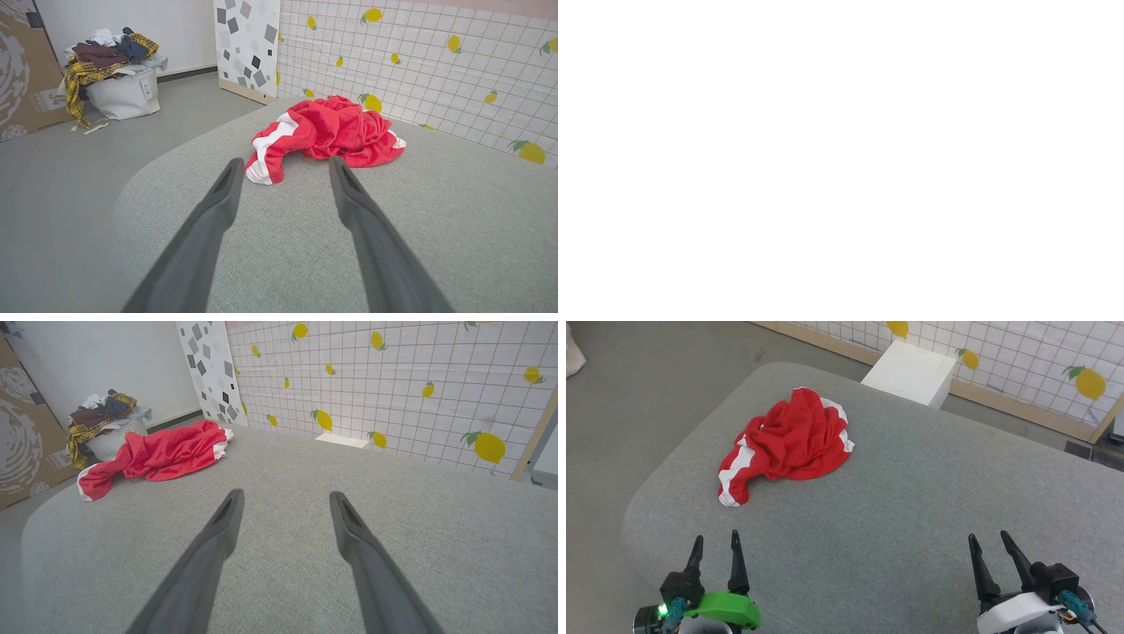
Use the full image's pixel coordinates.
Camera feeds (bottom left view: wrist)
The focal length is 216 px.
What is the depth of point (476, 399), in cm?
55.4
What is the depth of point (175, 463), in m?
0.38
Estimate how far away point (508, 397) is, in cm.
50.7
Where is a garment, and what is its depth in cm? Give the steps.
Location: (161, 451)
Edges: (148, 435), (160, 480)
Size in the image = √((160 − 148)² + (480 − 435)²) = 47 px
Actual size ≈ 8.2 cm
Depth = focal length × actual size ÷ size in the image = 216 × 8.2 ÷ 47 = 37.7 cm
